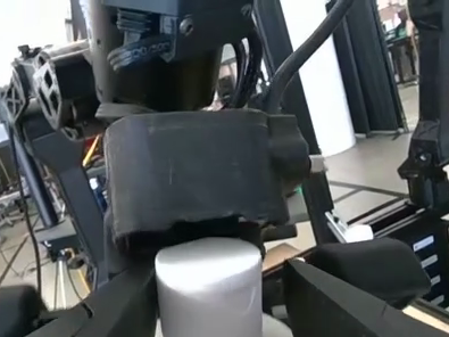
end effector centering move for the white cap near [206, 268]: Left 0.006 m and up 0.010 m
